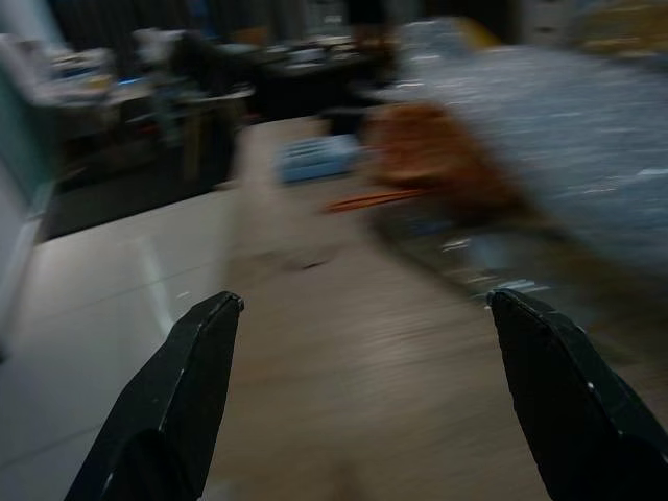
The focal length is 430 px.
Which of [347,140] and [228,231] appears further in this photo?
[347,140]

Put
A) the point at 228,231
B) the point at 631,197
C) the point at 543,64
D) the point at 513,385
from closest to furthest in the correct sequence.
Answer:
the point at 513,385
the point at 631,197
the point at 543,64
the point at 228,231

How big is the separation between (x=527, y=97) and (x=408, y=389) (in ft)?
0.65

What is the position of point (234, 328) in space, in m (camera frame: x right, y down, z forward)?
(-0.025, 0.019, 0.103)

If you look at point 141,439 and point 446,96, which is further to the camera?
point 446,96

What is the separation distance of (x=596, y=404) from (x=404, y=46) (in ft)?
1.14

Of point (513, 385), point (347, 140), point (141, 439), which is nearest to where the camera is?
point (141, 439)

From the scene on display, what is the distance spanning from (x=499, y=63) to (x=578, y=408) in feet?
0.98

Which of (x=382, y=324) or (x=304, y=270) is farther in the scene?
(x=304, y=270)

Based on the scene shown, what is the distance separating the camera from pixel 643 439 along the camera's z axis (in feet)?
0.21

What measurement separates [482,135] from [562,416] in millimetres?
218

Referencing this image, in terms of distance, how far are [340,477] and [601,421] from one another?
144 mm

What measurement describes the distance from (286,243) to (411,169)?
0.377 feet

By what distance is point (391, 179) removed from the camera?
319 mm

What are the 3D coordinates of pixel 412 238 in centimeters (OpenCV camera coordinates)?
(5.7, -0.6, 33.0)

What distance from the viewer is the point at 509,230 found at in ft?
1.05

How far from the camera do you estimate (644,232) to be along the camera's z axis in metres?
0.20

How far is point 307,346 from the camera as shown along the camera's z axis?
0.830 feet

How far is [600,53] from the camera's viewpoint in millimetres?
292

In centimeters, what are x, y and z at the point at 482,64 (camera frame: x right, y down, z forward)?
(10.7, -13.5, 31.9)

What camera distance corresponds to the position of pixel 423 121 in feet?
1.03

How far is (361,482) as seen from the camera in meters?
0.18

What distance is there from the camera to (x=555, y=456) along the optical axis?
0.08 metres
